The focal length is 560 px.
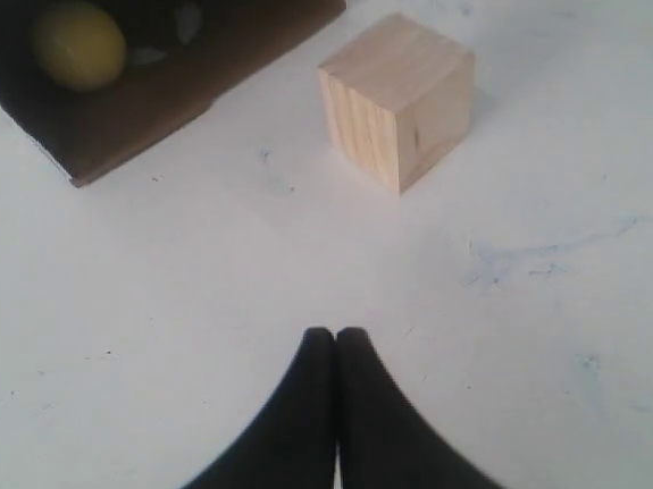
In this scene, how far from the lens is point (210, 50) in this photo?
0.415 metres

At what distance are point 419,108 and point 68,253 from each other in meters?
0.220

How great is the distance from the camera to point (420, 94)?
279 millimetres

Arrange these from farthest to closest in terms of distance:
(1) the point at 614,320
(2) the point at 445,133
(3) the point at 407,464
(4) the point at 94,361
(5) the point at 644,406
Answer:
(2) the point at 445,133 → (4) the point at 94,361 → (1) the point at 614,320 → (5) the point at 644,406 → (3) the point at 407,464

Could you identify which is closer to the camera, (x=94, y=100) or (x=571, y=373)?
(x=571, y=373)

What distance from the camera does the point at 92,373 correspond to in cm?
29.0

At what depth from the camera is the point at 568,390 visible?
0.253 m

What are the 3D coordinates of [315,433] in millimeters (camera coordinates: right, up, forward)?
(-2, -26, 79)

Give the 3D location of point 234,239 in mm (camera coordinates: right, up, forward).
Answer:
(-53, 3, 324)

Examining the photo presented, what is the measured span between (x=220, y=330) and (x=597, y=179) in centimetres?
22.1

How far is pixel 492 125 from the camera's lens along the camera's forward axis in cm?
34.4

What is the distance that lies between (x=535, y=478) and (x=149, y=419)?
174 millimetres

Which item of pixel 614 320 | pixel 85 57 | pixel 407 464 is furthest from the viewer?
pixel 85 57

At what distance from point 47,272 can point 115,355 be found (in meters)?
0.076

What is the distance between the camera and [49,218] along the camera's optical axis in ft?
1.158

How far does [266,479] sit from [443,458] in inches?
0.88

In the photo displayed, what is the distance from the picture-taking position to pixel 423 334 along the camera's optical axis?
10.89 inches

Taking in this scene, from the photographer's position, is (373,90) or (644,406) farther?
(373,90)

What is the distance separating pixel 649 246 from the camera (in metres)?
0.285

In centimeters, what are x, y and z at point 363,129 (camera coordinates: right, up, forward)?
(2.1, 6.3, 30.4)

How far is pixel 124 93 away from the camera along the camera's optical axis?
1.308 feet

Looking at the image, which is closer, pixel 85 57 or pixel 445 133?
pixel 445 133

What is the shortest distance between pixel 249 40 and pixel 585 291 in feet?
0.952
